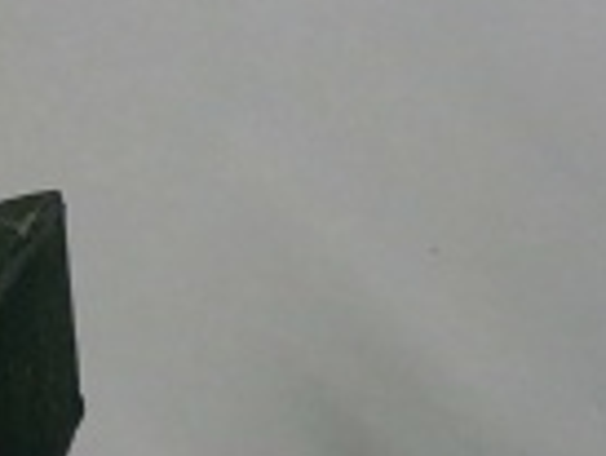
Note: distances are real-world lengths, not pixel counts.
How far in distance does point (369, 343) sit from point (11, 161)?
3.28 inches

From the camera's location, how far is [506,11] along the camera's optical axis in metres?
0.215

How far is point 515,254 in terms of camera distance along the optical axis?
0.180 metres

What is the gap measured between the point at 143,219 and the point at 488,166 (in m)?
0.069

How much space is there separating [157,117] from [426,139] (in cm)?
5.6

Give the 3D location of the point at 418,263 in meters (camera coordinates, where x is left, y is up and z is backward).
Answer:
(-0.021, -0.007, -0.180)

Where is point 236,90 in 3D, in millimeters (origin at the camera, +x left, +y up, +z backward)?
(14, 29, -205)

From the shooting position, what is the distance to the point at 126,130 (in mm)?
200

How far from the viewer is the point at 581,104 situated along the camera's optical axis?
199mm

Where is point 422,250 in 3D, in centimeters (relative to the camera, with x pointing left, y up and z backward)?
(-2.2, -0.4, -18.1)

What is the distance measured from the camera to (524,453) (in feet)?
0.518

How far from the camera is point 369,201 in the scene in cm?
18.8

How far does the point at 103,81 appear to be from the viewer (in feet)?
0.683

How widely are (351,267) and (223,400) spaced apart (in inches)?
1.37

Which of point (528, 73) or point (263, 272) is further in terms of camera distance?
point (528, 73)

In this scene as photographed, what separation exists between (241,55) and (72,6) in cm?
4.2

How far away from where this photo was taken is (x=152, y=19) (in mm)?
218

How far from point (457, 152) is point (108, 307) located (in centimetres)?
7.5

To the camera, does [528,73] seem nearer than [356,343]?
No

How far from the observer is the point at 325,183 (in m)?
0.190
